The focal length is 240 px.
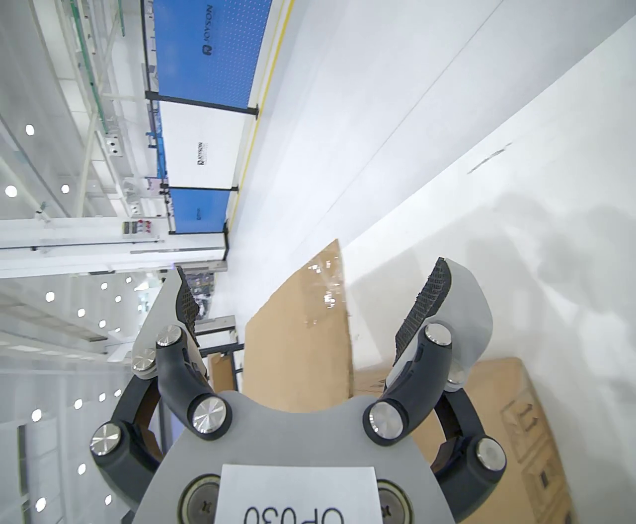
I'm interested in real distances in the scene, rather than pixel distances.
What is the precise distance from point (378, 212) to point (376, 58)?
0.76 m

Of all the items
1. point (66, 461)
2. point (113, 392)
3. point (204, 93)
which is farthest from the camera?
point (113, 392)

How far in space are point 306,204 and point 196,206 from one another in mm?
2924

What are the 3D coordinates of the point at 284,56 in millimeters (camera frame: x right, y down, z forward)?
(-174, -1793, 2041)

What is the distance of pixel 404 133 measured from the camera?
1005 mm

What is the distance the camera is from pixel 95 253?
3.75 metres

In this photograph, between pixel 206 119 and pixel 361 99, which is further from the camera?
pixel 206 119

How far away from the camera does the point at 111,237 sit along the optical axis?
152.91 inches

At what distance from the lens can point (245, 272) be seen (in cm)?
378.3

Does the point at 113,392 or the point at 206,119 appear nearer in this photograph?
the point at 206,119

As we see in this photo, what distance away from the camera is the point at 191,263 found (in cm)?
479.8

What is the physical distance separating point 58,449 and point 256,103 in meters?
6.20

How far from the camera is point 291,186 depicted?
2.10 m

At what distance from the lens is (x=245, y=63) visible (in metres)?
2.31

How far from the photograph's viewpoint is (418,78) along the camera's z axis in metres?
0.91

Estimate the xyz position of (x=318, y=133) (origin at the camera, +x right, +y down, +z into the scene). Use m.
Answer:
(0.094, -0.853, 1.635)

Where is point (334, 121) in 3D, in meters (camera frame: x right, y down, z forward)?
(0.184, -0.843, 1.458)

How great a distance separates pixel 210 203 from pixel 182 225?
81.8 cm

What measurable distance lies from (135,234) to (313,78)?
398.8cm

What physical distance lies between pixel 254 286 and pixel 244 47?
107.60 inches

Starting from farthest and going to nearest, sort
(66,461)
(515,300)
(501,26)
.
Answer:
1. (66,461)
2. (501,26)
3. (515,300)

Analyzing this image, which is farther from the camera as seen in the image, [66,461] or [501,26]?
[66,461]

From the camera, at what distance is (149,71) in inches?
86.34
